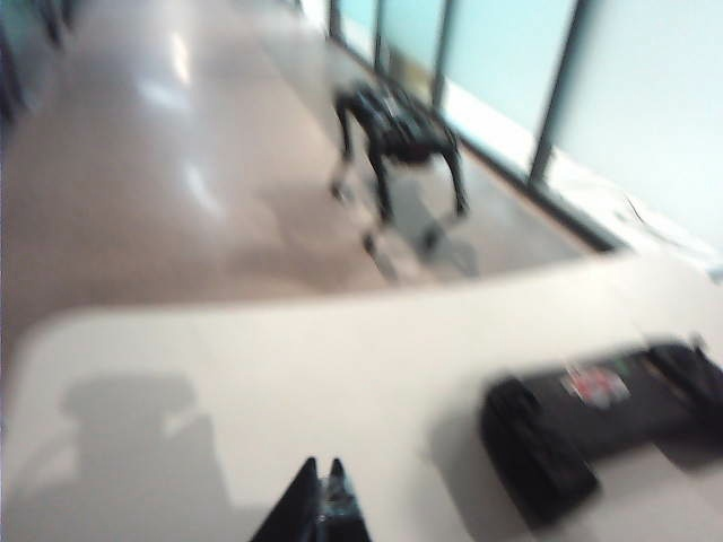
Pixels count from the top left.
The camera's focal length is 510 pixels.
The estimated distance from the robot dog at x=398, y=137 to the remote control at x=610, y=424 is 1.5 metres.
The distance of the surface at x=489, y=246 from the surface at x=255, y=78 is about 2.6 metres.
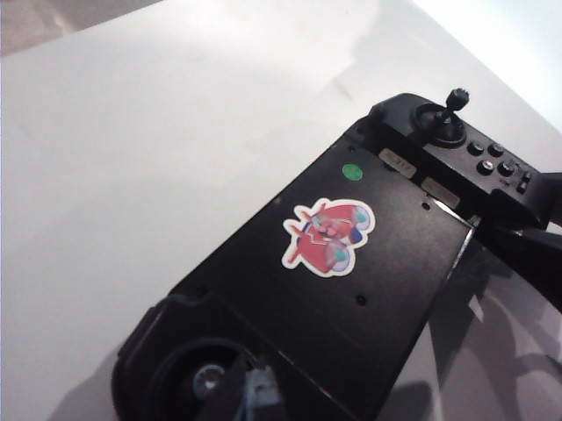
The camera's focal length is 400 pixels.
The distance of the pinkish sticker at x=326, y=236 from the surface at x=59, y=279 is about 0.1 metres.
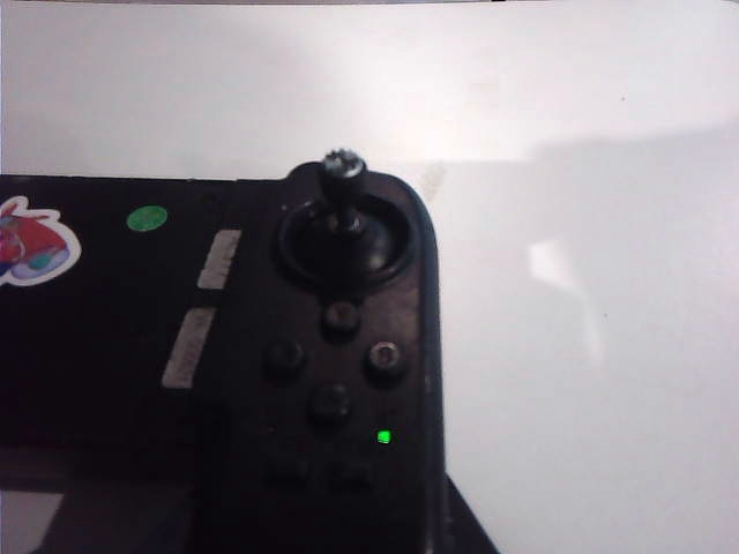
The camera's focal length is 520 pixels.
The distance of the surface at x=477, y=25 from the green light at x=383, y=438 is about 0.2 metres.
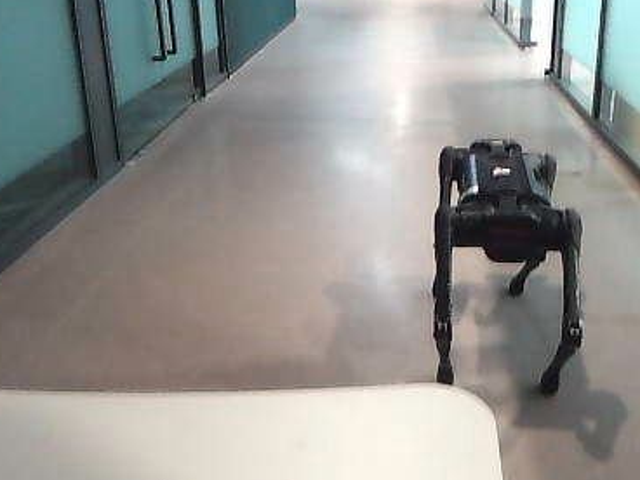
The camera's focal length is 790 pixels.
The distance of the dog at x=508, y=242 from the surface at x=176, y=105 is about 3.3 metres.
